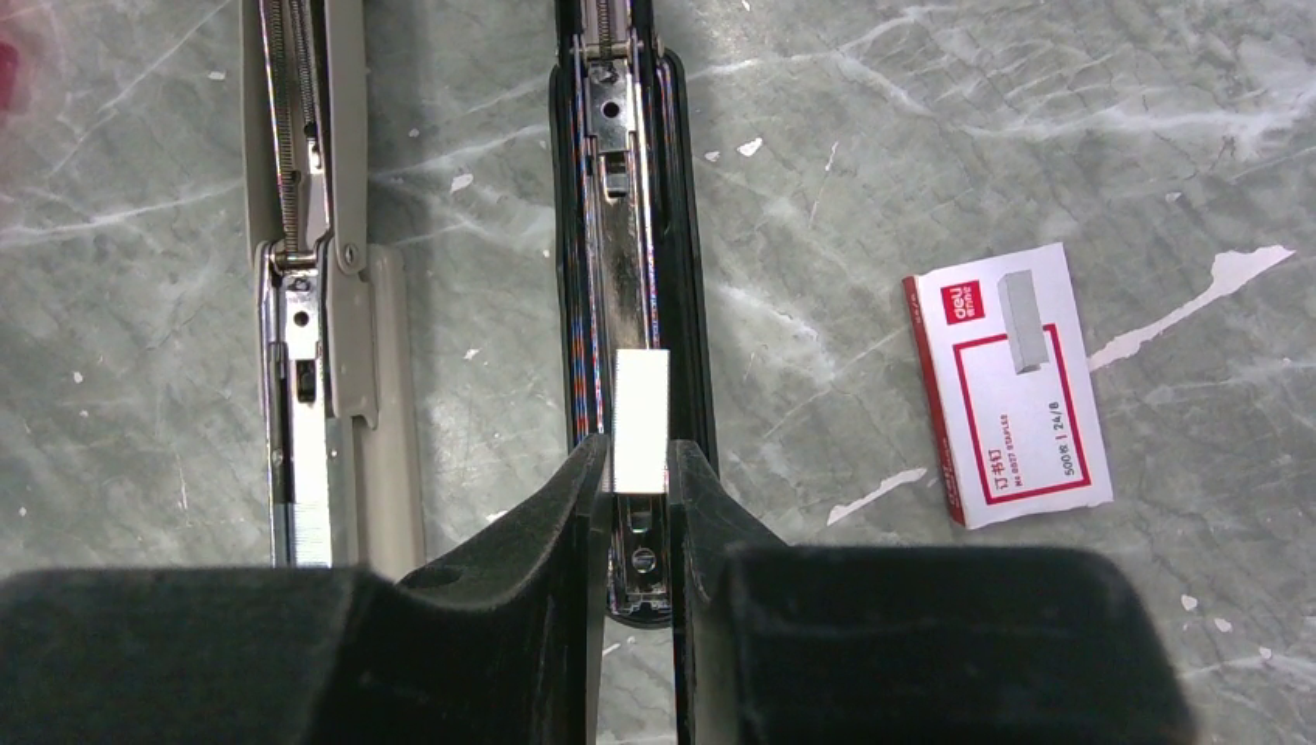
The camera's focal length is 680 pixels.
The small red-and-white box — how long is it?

6.6 centimeters

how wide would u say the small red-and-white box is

4.0 centimeters

